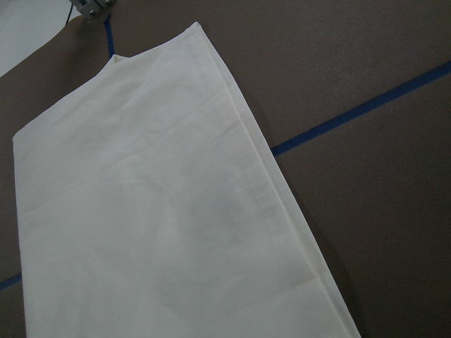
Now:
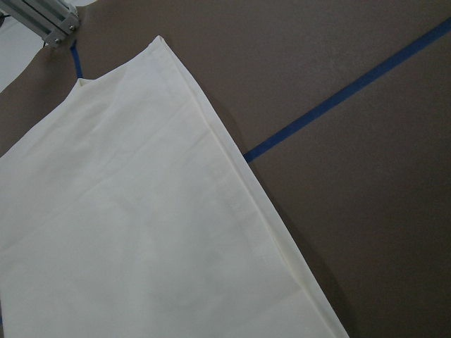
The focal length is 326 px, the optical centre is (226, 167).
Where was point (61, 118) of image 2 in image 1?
[91, 91]
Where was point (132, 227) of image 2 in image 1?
[156, 204]
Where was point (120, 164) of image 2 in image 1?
[149, 143]
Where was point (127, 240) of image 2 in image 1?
[151, 215]
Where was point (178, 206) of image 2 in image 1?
[204, 190]
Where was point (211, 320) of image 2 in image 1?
[227, 296]
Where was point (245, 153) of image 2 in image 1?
[272, 147]
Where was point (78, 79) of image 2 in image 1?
[113, 56]
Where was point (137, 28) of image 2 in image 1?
[174, 11]
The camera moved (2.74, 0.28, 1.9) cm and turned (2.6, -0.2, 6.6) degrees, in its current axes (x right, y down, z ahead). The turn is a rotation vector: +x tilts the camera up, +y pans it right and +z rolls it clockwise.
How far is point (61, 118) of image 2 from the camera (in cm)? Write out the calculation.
In image 1: (91, 91)
Lens distortion: small
Corrected for the turn = (91, 91) rotated by (-2.6, 0.2, -6.6) degrees = (87, 122)
Shift in x = 87 − 61 = 26 px
Pixels from centre = 87 − 226 = -139 px
Depth = (focal length × move right − pixels from centre × move ahead) / shift = (326 × 2.74 − (-139) × 1.9) / 26 = (893.24 − (-264.1)) / 26 = 1157.34 / 26 = 44.5 cm
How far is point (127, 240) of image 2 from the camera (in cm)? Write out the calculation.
In image 1: (151, 215)
Lens distortion: small
Corrected for the turn = (151, 215) rotated by (-2.6, 0.2, -6.6) degrees = (158, 238)
Shift in x = 158 − 127 = 31 px
Pixels from centre = 158 − 226 = -68 px
Depth = (focal length × move right − pixels from centre × move ahead) / shift = (326 × 2.74 − (-68) × 1.9) / 31 = (893.24 − (-129.2)) / 31 = 1022.44 / 31 = 33.0 cm
